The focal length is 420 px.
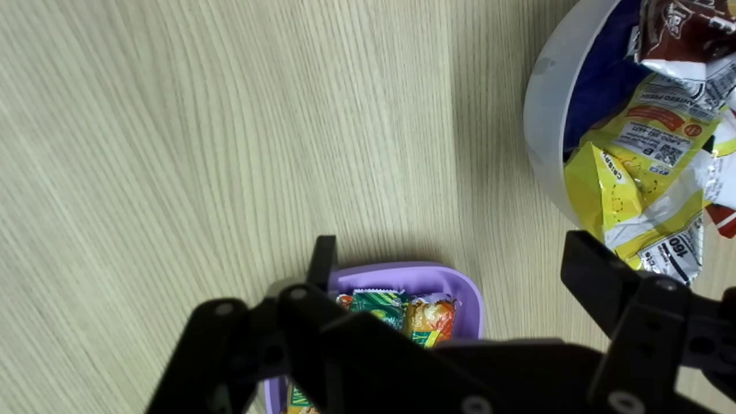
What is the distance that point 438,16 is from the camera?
284mm

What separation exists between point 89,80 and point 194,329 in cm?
21.0

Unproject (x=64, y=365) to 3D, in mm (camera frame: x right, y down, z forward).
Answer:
(-220, 114, 303)

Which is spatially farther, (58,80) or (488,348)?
(58,80)

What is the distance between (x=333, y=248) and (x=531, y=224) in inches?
11.11

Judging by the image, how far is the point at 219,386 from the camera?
84 mm

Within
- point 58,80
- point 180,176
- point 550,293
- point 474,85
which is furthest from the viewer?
point 550,293

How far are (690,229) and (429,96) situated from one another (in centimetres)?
18.0

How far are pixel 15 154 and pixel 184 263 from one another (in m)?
0.116

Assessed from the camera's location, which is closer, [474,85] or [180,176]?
[180,176]

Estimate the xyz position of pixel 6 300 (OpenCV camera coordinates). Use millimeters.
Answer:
(-236, 61, 274)

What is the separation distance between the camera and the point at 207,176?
28.1 cm

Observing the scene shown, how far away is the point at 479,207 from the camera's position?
356 millimetres

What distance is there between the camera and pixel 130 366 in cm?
31.9

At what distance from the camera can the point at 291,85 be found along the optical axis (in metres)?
0.274

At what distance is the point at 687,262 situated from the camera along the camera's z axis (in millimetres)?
247

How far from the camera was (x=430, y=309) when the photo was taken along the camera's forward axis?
0.352 meters

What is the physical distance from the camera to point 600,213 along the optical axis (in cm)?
25.0

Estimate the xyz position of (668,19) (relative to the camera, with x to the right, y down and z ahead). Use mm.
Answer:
(177, -111, 251)

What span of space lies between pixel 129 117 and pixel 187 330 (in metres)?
0.202

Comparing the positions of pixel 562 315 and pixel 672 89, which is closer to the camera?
pixel 672 89

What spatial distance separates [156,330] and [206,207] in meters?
0.106

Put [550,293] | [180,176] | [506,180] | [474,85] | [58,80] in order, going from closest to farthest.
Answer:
[58,80] < [180,176] < [474,85] < [506,180] < [550,293]
